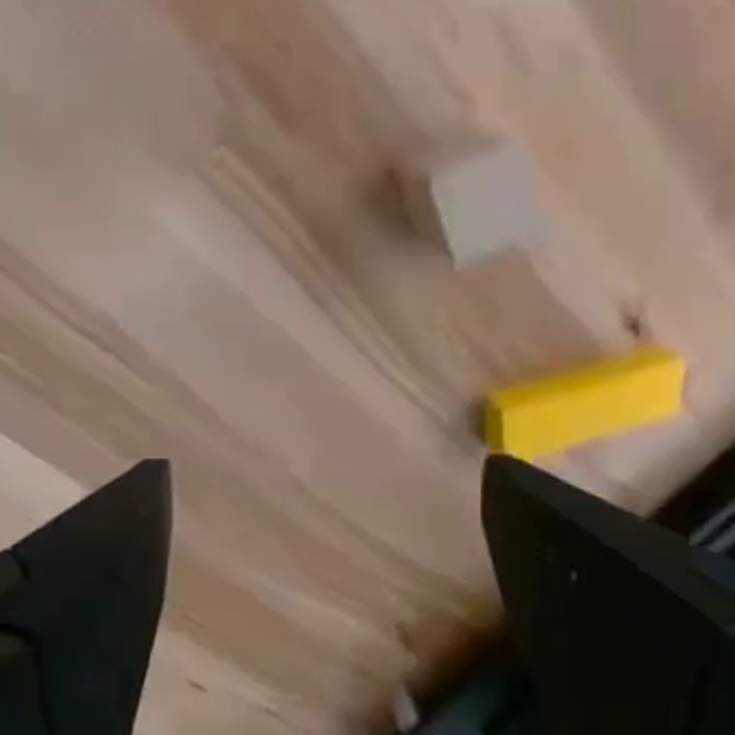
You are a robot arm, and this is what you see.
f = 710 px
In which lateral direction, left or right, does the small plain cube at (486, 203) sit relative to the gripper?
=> right
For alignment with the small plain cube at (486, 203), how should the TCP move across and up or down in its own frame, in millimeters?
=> right 54 mm, up 27 mm
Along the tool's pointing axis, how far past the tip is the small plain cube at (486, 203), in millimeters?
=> roughly 117 mm
